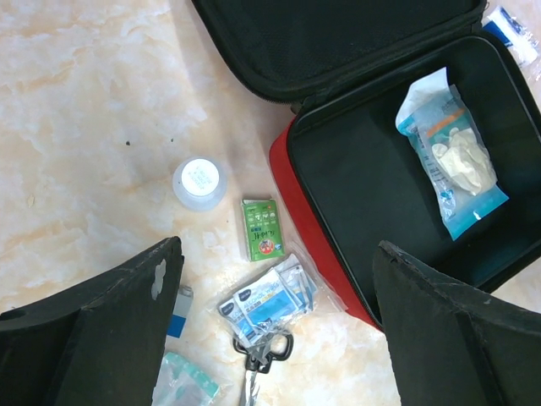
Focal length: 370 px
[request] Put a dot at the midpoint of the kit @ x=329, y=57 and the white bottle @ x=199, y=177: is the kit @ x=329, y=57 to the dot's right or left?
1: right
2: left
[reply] 1
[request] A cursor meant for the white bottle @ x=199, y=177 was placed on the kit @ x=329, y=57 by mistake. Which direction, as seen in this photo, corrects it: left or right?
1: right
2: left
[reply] 2
